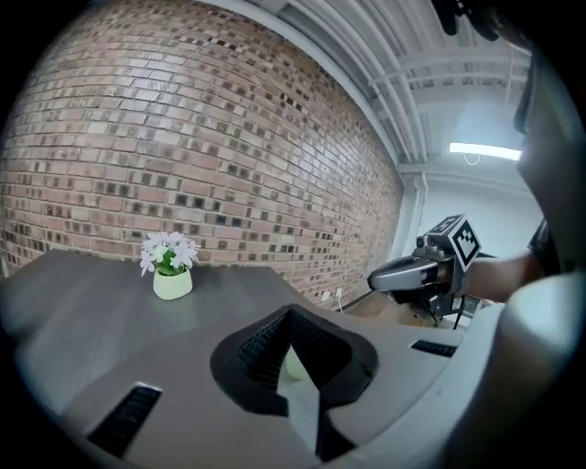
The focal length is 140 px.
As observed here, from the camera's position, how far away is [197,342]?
9.04 inches

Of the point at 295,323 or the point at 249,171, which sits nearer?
the point at 295,323

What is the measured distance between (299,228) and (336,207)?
1.356 ft

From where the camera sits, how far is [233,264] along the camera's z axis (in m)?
0.69

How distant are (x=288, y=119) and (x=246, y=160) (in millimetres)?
384

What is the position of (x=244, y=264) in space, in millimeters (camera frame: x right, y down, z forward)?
(-269, 174, 730)

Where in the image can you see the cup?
(295,365)

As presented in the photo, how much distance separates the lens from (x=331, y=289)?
137.8 centimetres

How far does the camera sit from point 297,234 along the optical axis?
35.92 inches

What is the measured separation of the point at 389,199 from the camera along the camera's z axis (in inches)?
77.05

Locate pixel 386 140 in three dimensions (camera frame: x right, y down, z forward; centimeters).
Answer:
(138.0, -135.7, 156.6)

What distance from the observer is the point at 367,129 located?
3.966 ft

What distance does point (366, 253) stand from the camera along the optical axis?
175.1cm

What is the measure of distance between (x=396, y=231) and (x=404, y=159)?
1503 mm

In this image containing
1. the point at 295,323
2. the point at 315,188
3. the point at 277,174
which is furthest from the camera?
the point at 315,188

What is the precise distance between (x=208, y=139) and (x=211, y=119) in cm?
10.2

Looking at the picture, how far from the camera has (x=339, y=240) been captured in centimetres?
123.9

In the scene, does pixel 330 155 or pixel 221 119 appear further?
pixel 330 155
